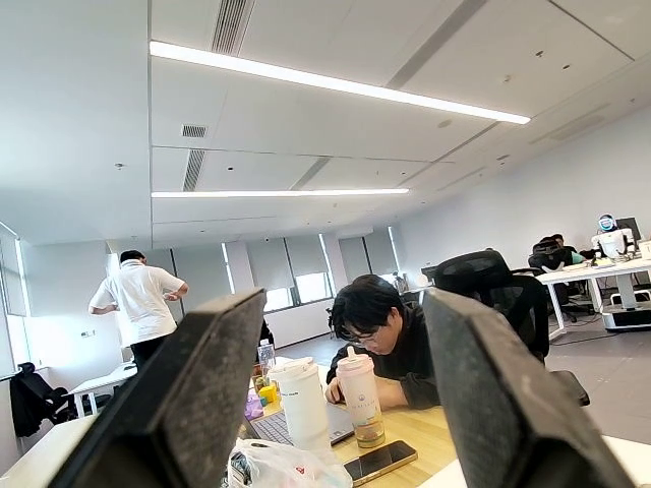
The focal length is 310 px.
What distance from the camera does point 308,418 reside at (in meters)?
0.617

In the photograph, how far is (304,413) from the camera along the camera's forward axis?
61.7cm

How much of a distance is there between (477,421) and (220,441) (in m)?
0.055

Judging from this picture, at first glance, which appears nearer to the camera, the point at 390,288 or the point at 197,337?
the point at 197,337

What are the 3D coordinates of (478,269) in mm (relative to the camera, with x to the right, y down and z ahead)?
(519, 6, 1121)

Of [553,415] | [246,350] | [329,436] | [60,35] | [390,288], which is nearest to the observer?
[553,415]

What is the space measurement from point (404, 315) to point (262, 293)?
86.2 cm

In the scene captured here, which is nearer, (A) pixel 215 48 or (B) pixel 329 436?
(B) pixel 329 436

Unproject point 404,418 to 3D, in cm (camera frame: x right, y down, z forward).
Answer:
(15.4, 33.6, 69.2)

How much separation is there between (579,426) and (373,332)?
837 millimetres

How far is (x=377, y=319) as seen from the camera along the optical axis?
0.858m

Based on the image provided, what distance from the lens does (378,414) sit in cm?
64.4

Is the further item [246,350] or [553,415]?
[246,350]

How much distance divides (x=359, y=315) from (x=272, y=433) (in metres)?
0.363

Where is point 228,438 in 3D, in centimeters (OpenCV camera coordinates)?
(-2.5, 4.0, 7.3)

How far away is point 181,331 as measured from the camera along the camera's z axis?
67mm

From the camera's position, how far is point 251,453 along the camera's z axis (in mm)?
492

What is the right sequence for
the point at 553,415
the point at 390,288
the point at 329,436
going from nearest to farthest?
1. the point at 553,415
2. the point at 329,436
3. the point at 390,288

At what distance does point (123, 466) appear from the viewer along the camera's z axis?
0.050 meters

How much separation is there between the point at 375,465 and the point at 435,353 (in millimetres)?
558

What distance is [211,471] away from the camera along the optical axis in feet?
0.217

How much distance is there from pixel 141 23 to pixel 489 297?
83.28 inches

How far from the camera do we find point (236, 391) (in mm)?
76
